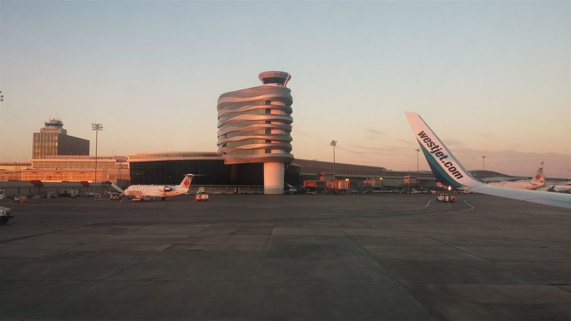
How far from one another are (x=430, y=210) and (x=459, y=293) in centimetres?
4290

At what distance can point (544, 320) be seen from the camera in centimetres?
949

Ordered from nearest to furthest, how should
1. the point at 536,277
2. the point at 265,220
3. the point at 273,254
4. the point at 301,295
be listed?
1. the point at 301,295
2. the point at 536,277
3. the point at 273,254
4. the point at 265,220

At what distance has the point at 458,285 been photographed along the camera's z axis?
1289cm

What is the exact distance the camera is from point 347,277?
1380 cm

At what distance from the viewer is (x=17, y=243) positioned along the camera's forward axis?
21750 mm

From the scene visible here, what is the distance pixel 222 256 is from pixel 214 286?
5.49 meters

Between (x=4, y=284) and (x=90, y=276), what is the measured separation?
270cm

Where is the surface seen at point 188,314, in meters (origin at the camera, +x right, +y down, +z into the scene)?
(-2.63, 4.15, 9.77)

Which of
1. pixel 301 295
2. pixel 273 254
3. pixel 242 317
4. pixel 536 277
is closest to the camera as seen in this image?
pixel 242 317

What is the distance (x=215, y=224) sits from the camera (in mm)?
32344

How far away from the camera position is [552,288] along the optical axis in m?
12.5

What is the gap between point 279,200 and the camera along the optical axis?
79.9 m

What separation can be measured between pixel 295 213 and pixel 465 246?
81.9 ft

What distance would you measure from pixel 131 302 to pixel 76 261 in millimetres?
7626

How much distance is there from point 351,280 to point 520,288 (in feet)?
19.0

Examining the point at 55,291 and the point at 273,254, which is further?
the point at 273,254

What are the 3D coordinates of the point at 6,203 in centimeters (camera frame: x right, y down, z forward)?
(-5150, 799, 6681)

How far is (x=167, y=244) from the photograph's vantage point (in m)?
21.3

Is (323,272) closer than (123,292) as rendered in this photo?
No

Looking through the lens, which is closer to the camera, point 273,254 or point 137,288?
point 137,288

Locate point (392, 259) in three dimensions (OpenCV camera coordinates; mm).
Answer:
(5129, 4756, 17266)

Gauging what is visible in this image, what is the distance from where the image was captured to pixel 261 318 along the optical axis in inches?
372
